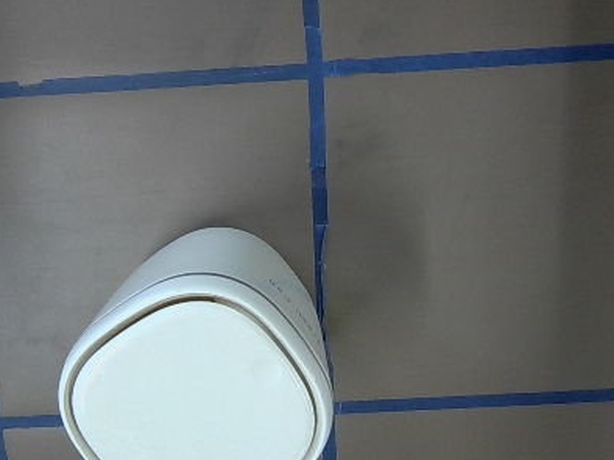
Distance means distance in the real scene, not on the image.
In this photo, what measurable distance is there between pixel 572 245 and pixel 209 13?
280 mm

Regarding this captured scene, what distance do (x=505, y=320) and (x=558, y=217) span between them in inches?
3.10

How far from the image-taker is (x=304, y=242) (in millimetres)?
482

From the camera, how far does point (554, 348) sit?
50.4 cm

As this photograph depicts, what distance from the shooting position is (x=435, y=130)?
46.1 cm

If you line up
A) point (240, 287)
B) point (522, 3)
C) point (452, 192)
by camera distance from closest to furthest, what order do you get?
point (240, 287), point (522, 3), point (452, 192)

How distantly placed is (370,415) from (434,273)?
115 millimetres

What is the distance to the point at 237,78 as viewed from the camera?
17.74 inches

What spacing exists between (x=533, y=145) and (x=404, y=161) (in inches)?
3.26

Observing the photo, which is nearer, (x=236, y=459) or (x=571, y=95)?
(x=236, y=459)

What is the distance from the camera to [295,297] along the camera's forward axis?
43.5 centimetres

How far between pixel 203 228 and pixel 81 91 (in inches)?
4.57

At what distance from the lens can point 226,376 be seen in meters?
0.358

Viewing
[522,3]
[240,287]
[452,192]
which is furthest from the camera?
[452,192]

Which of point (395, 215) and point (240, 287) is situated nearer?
point (240, 287)

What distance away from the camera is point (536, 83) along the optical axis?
0.453 m

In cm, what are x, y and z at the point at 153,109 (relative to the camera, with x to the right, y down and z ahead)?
(-9.8, -7.7, 45.6)

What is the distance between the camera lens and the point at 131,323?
0.351 meters

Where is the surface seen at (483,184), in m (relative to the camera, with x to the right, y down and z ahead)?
(0.115, -0.029, 0.472)

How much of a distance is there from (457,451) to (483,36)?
0.291 m

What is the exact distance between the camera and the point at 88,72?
449 millimetres

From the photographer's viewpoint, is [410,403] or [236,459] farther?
[410,403]

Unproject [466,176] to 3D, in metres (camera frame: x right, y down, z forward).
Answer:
(0.103, -0.034, 0.470)
